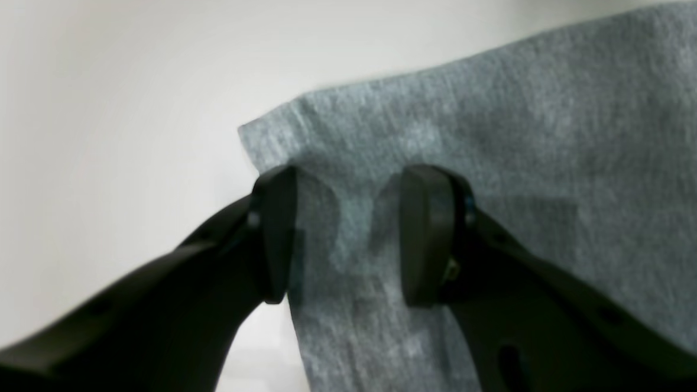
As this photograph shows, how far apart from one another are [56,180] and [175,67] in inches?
2.78

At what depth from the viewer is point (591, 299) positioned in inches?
2.27

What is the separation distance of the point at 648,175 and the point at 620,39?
0.161 feet

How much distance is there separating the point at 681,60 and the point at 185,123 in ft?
0.60

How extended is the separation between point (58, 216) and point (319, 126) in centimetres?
11.8

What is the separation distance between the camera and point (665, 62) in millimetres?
108

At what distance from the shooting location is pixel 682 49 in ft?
0.35

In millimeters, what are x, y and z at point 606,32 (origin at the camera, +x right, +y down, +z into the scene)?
(92, -58, 111)

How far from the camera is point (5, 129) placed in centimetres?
14.1

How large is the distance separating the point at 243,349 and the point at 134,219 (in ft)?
0.23

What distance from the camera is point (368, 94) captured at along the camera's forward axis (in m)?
0.12

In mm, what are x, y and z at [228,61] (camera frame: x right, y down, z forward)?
(-47, -52, 128)

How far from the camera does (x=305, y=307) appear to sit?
126mm

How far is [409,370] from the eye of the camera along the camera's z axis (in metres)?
0.12

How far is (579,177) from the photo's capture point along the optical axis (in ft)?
0.37

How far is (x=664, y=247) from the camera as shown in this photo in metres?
0.11

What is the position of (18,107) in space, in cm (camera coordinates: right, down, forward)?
(-14.0, -3.8, 14.0)

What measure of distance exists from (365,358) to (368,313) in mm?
18
